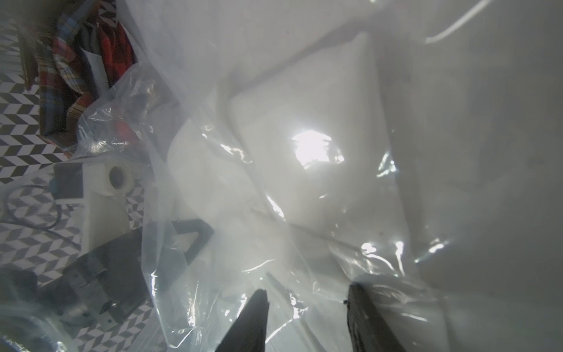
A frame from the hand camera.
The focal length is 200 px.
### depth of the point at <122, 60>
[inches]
Around 13.5 in.

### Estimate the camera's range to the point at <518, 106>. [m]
Around 0.043 m.

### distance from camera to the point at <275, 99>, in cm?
Around 7.5 cm.

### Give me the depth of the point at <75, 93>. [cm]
Around 31.3 cm.

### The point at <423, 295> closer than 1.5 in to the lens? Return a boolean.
False

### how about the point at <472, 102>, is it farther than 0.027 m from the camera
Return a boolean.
True

